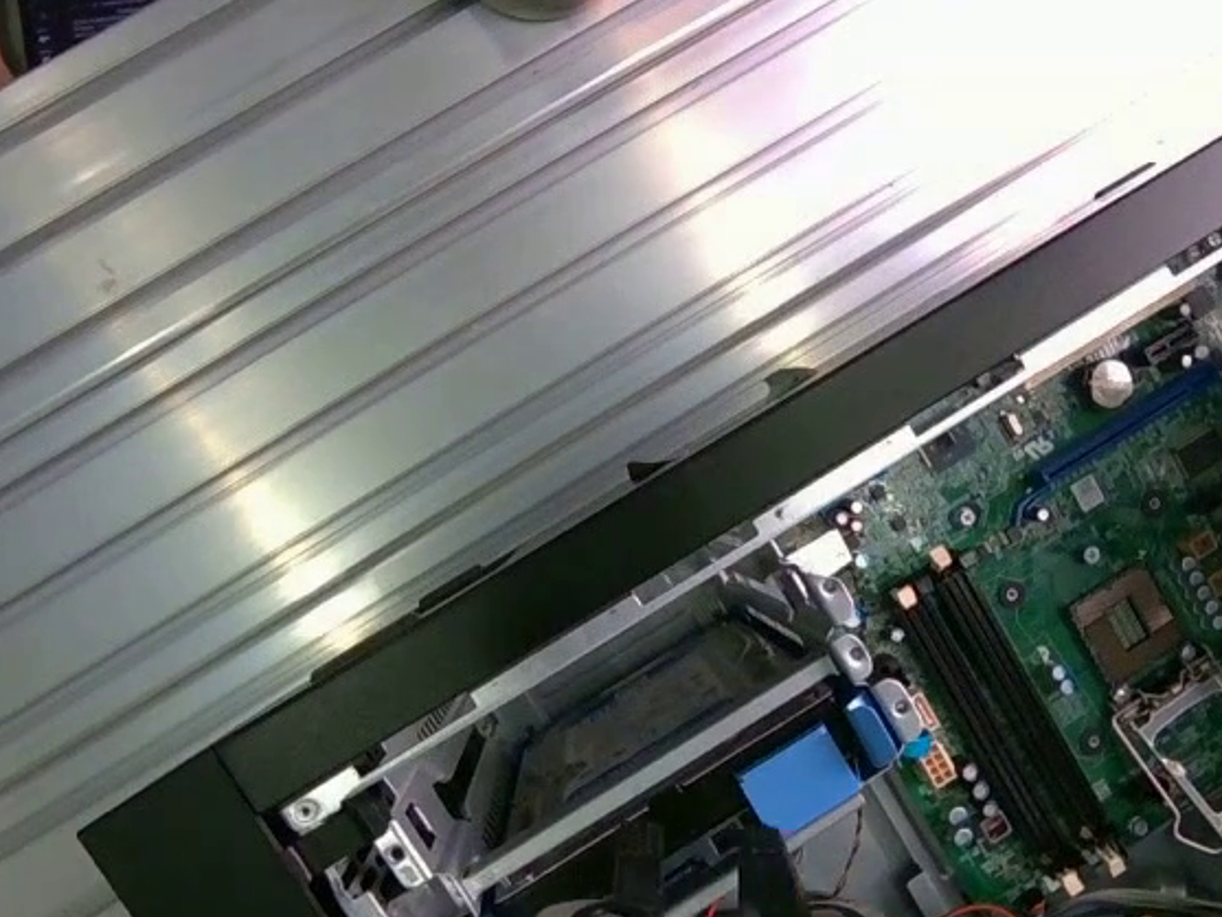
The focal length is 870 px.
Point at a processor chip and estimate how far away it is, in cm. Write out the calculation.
Location: (1126, 624)
Endpoints: (1104, 586), (1152, 665)
Apparent span = √((1152 - 1104)² + (665 - 586)²) = 92 px
Real span ≈ 4.1 cm
Distance from the camera = focal length × real span / apparent span = 870 × 4.1 / 92 = 38.8 cm
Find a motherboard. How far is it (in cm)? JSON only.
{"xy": [1098, 567], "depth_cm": 37.5}
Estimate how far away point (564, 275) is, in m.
0.369
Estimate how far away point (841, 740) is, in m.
0.222
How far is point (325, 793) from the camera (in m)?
0.198
